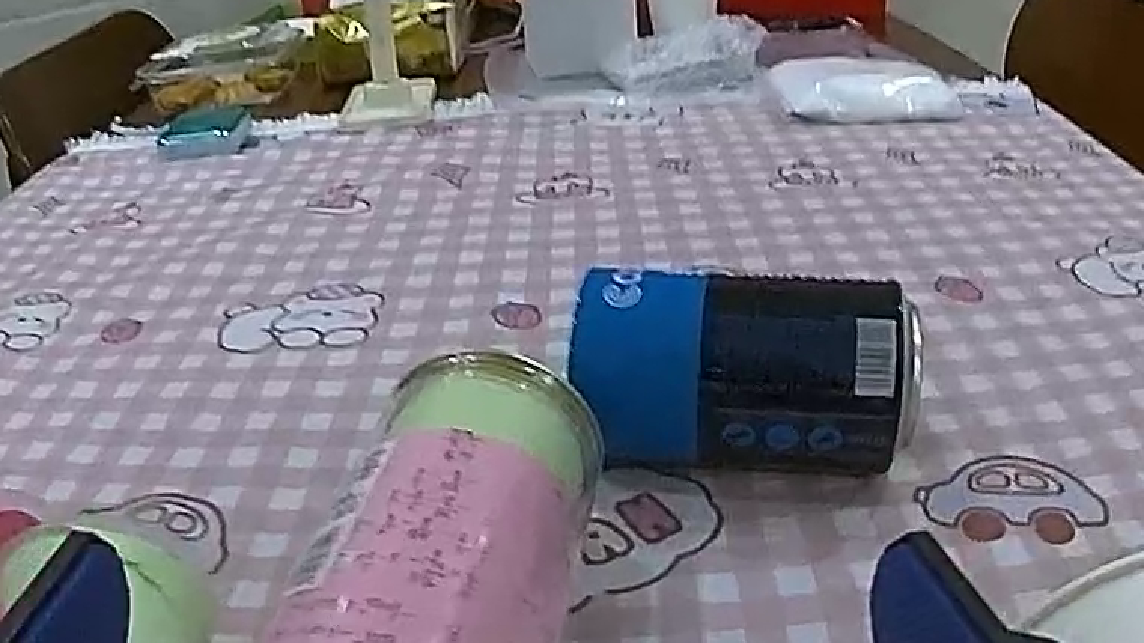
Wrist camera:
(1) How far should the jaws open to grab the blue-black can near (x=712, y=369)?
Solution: 6.1 centimetres wide.
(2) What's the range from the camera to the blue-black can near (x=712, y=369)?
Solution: The blue-black can near (x=712, y=369) sits about 28.0 centimetres away.
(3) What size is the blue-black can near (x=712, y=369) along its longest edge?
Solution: It's about 11.0 centimetres long.
